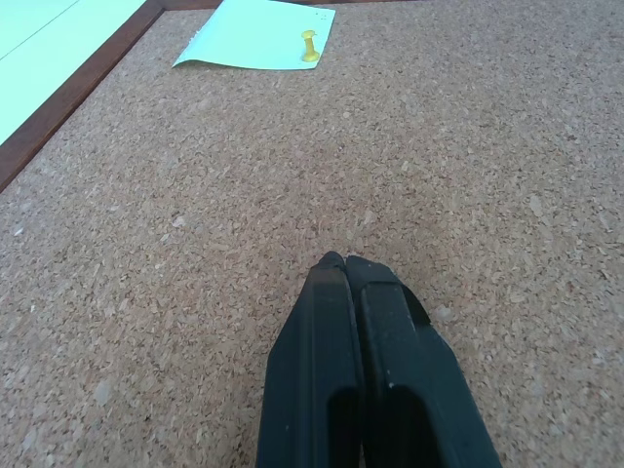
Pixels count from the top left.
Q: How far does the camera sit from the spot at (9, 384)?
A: Approx. 9.9 centimeters
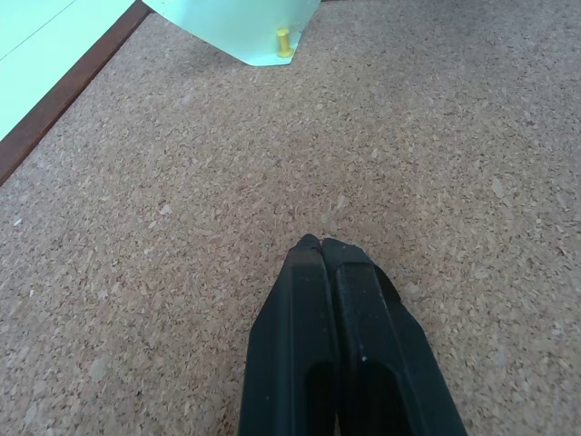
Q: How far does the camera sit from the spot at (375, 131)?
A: Approx. 13.6 centimeters
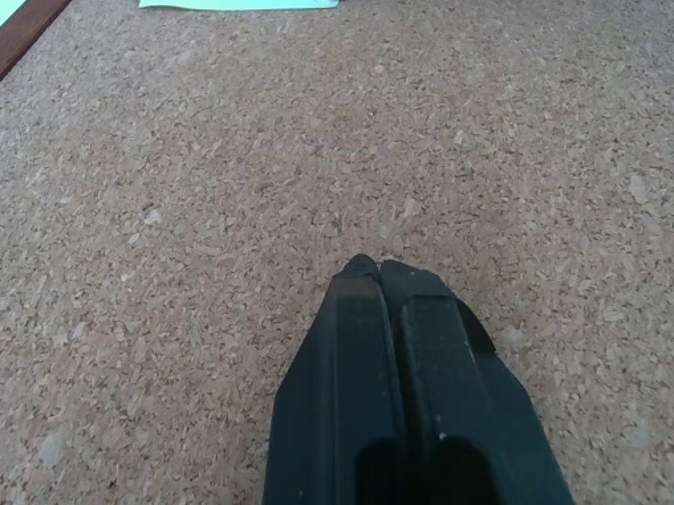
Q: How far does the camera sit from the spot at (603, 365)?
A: Approx. 9.3 centimeters
